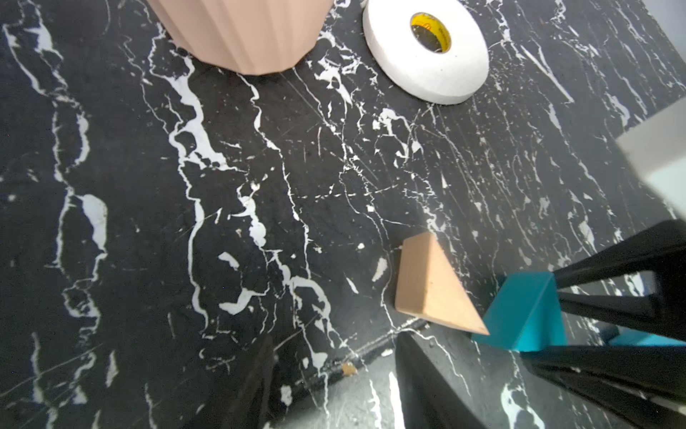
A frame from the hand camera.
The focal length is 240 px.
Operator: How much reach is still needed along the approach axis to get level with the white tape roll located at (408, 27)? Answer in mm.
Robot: The white tape roll located at (408, 27): 177 millimeters.
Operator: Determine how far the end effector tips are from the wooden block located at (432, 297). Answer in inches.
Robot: I estimate 2.1 inches.
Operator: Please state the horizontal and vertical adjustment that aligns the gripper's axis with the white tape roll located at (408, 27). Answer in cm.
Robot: It's 6.0 centimeters to the right and 12.3 centimeters up in the gripper's frame.
